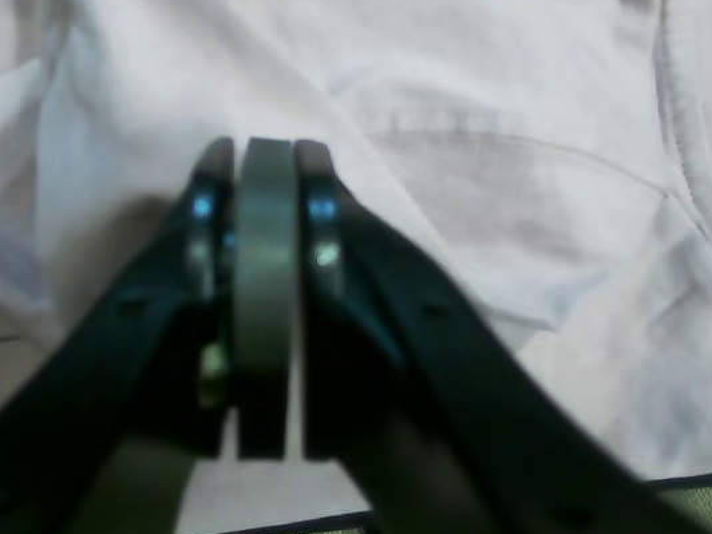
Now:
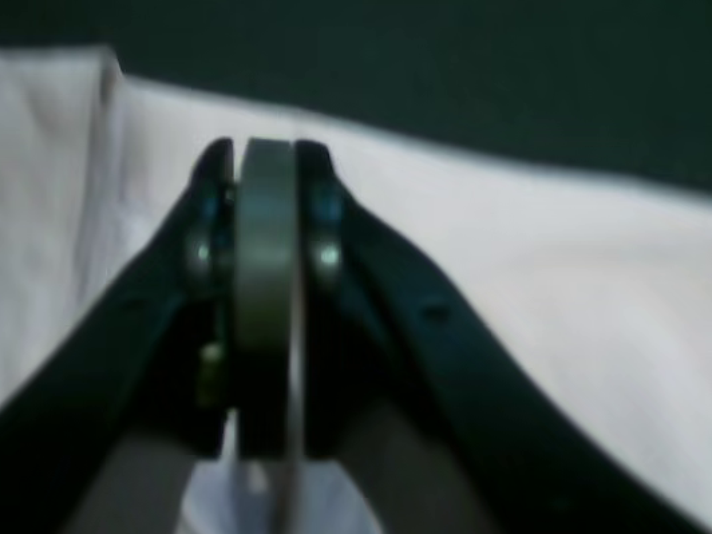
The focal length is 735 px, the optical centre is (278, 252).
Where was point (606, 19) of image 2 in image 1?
out of view
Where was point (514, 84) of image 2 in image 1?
out of view
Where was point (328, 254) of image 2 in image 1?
on the gripper
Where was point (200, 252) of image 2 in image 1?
on the gripper
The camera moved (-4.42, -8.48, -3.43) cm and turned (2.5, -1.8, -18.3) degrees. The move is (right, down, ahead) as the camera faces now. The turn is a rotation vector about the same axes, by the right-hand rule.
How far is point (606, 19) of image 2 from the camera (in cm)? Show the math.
Match in image 1: out of view, so can't triangulate
Depth by eye ≈ 23.7 cm
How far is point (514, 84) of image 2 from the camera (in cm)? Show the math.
Match in image 1: out of view, so can't triangulate
Depth by eye ≈ 23.7 cm
